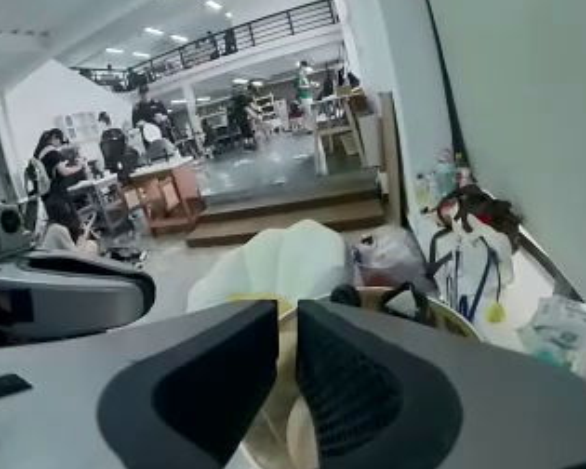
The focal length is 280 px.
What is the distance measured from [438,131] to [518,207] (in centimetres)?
63.2

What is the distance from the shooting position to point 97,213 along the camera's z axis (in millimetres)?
3282

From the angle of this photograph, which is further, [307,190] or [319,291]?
[307,190]

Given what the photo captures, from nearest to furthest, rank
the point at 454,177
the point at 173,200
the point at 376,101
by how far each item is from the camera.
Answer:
1. the point at 454,177
2. the point at 376,101
3. the point at 173,200

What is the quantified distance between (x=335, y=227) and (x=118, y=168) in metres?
3.39

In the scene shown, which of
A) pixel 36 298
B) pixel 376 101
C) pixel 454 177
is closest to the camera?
pixel 36 298

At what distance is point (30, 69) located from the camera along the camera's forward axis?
8.905 ft

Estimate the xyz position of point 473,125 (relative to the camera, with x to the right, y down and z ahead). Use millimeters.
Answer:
(788, -434, 1038)

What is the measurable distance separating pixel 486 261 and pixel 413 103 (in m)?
0.89

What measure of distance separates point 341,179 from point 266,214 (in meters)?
0.81

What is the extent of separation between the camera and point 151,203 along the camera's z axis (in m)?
2.96

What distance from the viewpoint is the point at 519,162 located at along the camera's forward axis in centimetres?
73.1

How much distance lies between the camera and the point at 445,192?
1.31 m

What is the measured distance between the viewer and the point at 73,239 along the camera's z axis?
2.24 meters

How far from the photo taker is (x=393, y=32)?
1.10m

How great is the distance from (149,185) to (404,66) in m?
2.66

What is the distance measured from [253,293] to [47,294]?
4.500 feet

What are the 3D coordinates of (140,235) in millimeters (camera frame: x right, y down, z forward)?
(-1810, 68, 3169)

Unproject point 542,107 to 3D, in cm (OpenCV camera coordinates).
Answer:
(63.1, -28.1, 52.3)

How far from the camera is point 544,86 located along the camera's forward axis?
485 millimetres

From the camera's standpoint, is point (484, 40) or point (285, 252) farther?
point (285, 252)

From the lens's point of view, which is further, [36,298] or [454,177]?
[454,177]

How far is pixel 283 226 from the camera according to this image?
2.42 m
